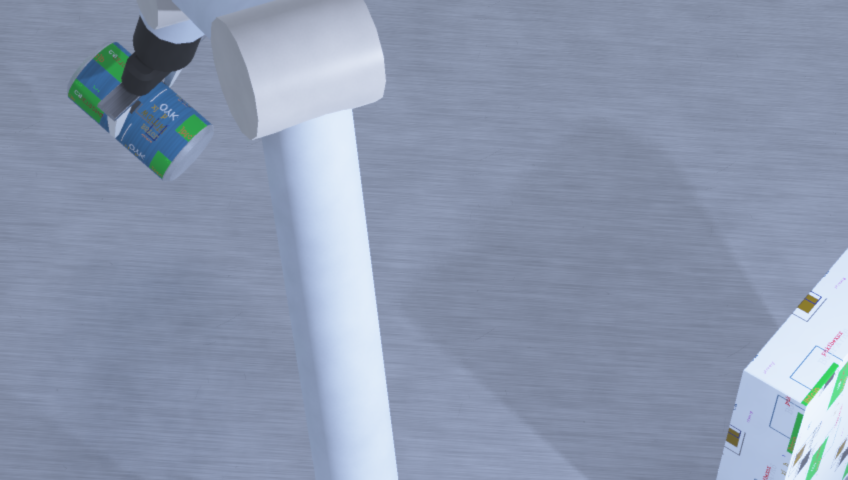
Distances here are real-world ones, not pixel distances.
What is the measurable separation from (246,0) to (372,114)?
2.310ft

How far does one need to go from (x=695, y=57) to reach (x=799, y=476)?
2.164 feet

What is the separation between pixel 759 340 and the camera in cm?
170.5

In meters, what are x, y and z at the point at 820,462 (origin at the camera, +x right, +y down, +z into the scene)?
(0.314, 0.176, 1.466)

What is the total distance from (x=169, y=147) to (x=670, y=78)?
58.8 centimetres

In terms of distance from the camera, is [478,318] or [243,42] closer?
[243,42]

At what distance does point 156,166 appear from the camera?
1.62 metres

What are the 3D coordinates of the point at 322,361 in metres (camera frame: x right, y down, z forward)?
(-0.068, 0.082, 1.242)

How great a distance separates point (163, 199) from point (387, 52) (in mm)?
307

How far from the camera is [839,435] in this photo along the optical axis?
58.15 inches

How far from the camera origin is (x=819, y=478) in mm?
1498

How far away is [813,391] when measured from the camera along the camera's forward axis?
1.32 meters

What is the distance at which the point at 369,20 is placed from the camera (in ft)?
3.68

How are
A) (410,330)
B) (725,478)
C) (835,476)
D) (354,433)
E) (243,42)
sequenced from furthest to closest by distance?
(410,330)
(835,476)
(725,478)
(354,433)
(243,42)

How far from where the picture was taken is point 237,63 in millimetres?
1112

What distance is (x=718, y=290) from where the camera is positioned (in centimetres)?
174.5

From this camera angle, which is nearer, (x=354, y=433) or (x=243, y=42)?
(x=243, y=42)
